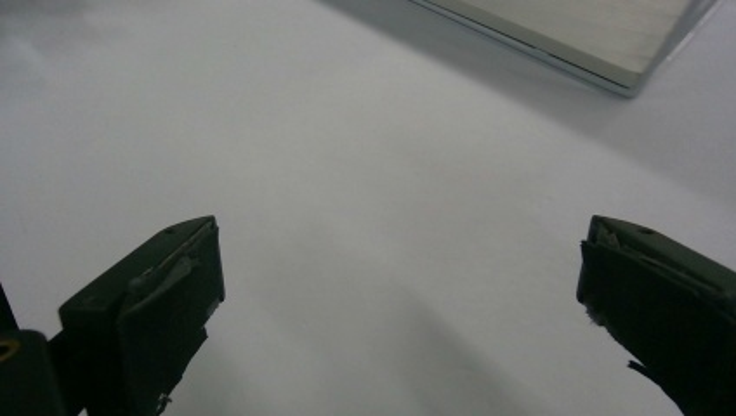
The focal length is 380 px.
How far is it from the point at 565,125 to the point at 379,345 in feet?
0.51

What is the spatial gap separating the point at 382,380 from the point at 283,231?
0.08m

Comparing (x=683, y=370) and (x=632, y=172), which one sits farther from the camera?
(x=632, y=172)

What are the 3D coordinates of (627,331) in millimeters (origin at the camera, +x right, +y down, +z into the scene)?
(53, 26, 77)

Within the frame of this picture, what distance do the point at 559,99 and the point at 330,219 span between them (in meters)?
0.15

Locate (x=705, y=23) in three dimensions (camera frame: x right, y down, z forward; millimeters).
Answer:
(222, -121, 247)

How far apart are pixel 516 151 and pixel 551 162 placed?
0.059 feet

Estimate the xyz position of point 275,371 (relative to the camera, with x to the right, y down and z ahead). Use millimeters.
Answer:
(-36, 65, 147)

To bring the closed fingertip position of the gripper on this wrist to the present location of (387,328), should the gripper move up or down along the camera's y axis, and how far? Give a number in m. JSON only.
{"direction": "down", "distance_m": 0.043}

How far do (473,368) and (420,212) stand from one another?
0.07 meters

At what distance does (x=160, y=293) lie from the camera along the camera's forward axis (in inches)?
2.59

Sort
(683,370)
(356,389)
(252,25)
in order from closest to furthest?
(683,370), (356,389), (252,25)

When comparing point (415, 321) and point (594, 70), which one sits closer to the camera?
point (415, 321)

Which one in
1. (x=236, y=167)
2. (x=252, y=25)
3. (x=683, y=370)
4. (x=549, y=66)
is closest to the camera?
(x=683, y=370)

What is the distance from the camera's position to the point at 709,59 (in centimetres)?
22.8

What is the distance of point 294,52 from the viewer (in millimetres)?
260

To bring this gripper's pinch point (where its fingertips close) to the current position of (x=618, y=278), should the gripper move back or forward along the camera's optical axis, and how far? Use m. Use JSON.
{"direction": "back", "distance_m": 0.035}

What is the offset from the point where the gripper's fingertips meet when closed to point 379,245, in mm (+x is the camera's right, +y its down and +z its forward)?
(-3, 11, 63)

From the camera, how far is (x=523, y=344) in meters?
0.15

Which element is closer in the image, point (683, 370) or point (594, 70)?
point (683, 370)

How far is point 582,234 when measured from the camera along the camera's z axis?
171 mm

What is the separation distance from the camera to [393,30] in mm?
266

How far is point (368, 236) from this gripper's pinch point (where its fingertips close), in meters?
0.07

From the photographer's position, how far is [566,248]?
0.17m

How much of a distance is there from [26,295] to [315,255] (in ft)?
0.43

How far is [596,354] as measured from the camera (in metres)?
0.14

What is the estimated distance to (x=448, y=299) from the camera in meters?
0.16
